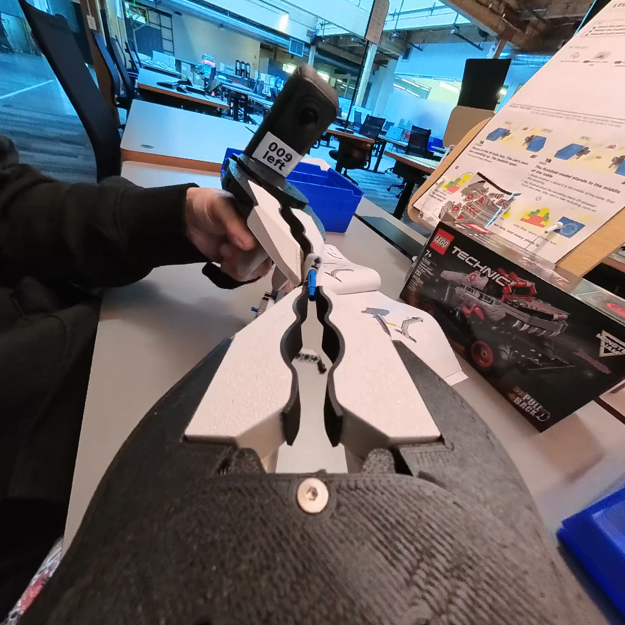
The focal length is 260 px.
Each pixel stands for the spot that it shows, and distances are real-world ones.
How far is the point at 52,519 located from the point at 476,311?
1.515 feet

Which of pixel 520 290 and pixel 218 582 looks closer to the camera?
pixel 218 582

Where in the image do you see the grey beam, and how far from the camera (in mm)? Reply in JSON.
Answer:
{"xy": [316, 261], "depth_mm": 179}

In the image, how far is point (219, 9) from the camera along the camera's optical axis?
475.8cm

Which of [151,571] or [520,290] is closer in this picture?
[151,571]

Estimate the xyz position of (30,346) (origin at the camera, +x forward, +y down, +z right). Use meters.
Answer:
(0.190, 0.024, -0.204)

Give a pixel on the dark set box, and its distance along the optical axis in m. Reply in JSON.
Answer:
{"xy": [507, 321], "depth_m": 0.319}

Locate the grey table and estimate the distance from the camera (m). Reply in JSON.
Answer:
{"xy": [152, 331], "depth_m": 0.287}

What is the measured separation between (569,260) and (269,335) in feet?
1.55

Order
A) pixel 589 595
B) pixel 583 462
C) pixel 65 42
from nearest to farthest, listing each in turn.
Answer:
pixel 589 595, pixel 583 462, pixel 65 42

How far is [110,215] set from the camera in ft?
0.84

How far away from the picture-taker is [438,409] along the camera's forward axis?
0.07 m

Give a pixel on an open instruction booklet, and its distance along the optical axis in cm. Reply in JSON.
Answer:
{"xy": [389, 314], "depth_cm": 36.6}

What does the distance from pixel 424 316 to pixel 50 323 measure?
0.41m

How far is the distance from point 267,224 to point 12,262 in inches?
11.06

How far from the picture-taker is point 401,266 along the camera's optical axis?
57.4 centimetres

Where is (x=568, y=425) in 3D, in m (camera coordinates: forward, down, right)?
(0.321, 0.138, 0.313)

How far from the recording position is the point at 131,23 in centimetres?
444.2

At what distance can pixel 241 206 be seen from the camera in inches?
7.46

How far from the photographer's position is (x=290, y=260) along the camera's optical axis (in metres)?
0.16

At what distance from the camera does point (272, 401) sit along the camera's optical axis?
0.236ft

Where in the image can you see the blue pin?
[312,284]
